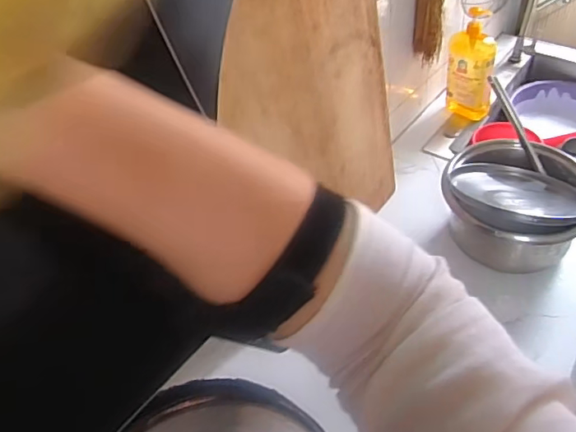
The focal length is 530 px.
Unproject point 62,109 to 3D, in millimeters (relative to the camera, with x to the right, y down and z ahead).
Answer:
(-84, -41, 220)

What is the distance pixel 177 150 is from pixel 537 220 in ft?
2.842

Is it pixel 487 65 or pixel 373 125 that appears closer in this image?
pixel 373 125

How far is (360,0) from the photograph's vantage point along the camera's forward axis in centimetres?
92.5

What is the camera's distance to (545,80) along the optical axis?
5.624ft

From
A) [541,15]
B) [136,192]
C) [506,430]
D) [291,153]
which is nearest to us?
[506,430]

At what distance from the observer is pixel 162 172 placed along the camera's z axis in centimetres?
23.7

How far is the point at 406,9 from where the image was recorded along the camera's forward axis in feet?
3.819

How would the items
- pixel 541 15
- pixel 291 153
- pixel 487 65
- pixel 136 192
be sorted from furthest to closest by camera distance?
pixel 541 15 → pixel 487 65 → pixel 291 153 → pixel 136 192

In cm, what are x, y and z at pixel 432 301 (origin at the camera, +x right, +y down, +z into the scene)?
(7.0, 4.2, 25.2)

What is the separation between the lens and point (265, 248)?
24.5cm

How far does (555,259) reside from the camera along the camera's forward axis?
0.978m

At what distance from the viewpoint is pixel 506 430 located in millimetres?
202

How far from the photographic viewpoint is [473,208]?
0.981m

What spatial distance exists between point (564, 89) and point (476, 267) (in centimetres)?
97.5

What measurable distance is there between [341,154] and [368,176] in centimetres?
11.9

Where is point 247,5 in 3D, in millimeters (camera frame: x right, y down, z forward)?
(-52, -280, 724)

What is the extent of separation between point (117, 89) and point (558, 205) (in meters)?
0.927

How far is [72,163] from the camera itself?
0.226 metres

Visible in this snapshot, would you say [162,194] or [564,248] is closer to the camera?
[162,194]

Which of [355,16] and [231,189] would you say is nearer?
[231,189]

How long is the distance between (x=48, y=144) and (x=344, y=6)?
77.4 cm

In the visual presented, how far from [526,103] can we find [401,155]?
71.6cm
